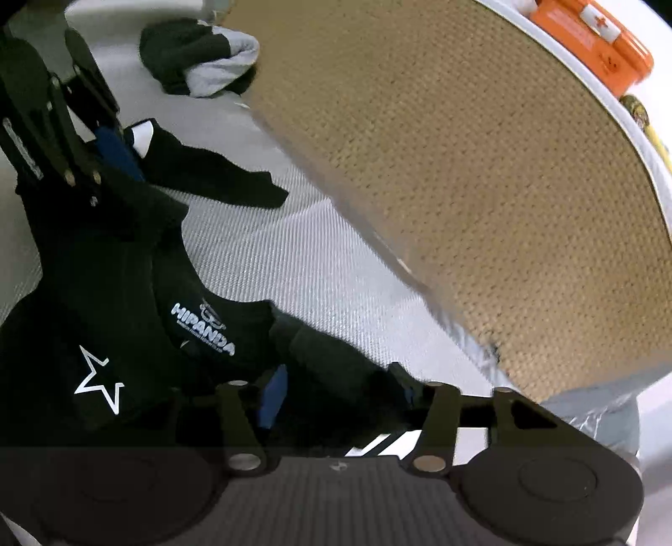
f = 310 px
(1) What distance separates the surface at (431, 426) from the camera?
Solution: ~6.6 centimetres
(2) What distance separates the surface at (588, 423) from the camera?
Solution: ~28.5 centimetres
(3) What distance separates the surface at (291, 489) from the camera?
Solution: ~4.6 centimetres
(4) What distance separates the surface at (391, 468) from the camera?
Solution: ~5.2 centimetres
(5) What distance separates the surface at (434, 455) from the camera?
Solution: ~5.5 centimetres
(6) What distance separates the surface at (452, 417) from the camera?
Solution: ~7.0 centimetres
